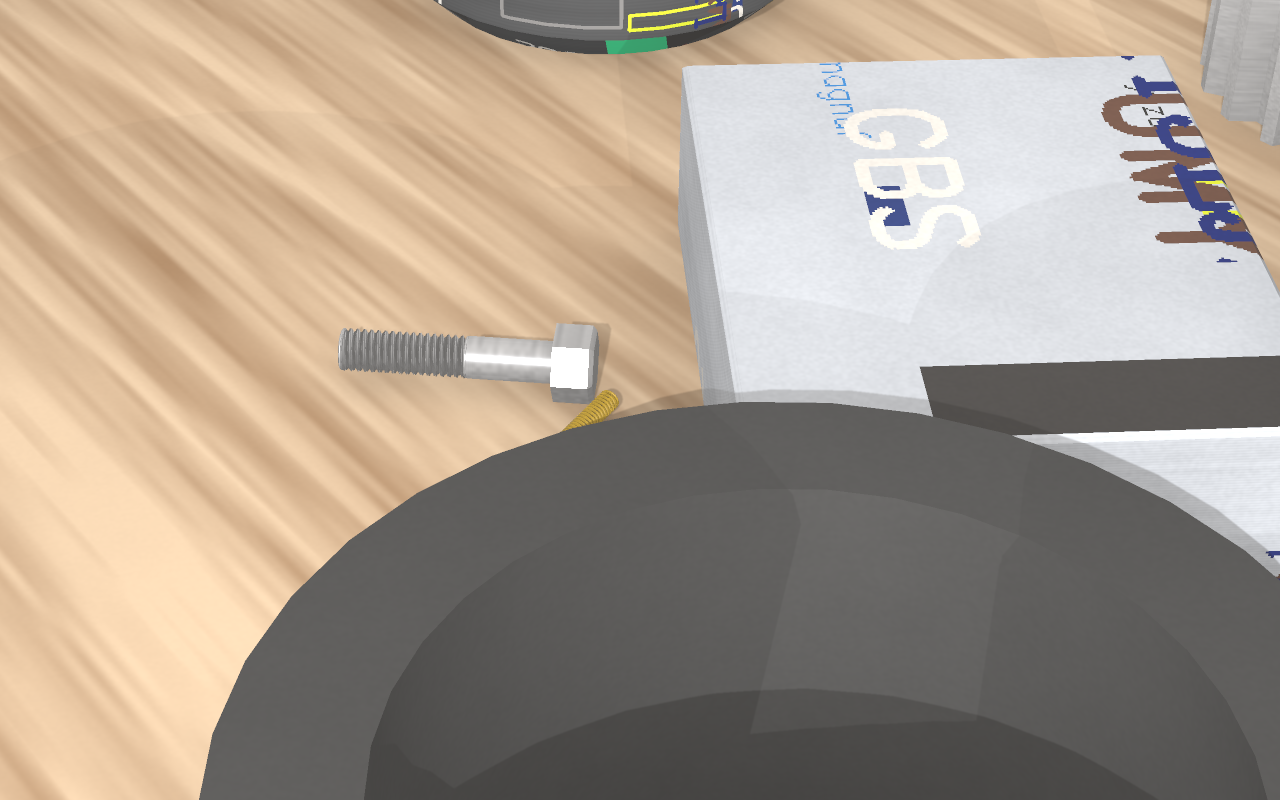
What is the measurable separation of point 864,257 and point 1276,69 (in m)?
0.105

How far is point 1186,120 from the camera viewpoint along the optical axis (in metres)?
0.316

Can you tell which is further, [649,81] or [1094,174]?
[649,81]

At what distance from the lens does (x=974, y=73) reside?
1.068ft

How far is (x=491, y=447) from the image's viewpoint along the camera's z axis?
0.992ft

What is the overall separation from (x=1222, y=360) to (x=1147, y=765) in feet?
0.235

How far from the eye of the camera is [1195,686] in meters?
0.205

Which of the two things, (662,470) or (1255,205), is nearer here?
(662,470)

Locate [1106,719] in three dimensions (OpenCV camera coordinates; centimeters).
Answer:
(4.5, 3.1, 22.0)

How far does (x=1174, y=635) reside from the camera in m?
0.207

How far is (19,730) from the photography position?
26.1 cm

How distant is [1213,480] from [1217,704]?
0.223 ft

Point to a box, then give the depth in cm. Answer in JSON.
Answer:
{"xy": [990, 264], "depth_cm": 28.8}

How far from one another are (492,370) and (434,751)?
0.100m

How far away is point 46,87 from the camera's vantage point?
374 mm

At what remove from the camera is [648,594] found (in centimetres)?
22.7

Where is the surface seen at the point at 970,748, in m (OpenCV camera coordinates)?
(0.034, 0.036, 0.237)

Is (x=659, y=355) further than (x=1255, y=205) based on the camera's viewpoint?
No
